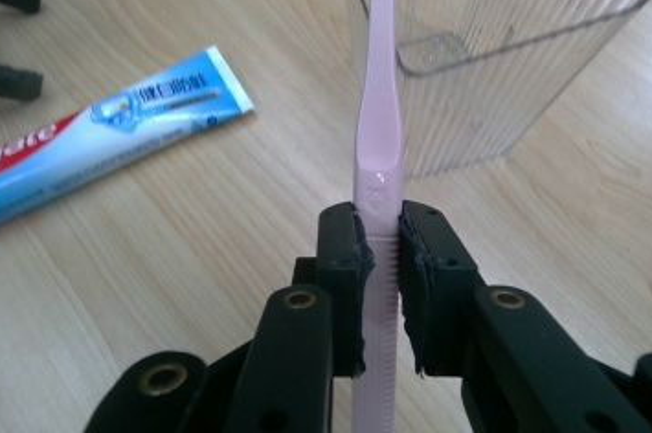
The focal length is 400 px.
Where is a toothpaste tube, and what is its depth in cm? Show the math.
Pixel: (193, 96)
Edges: (77, 112), (104, 172)
Span in pixels = √((104 - 77)² + (172 - 112)²) = 66 px
Physical span ≈ 3.9 cm
Distance from the camera = focal length × physical span / span in pixels = 400 × 3.9 / 66 = 23.6 cm
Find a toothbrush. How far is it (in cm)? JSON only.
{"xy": [379, 127], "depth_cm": 9.5}
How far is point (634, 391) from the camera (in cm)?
5.9
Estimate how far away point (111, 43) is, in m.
0.296
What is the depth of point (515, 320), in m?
0.066
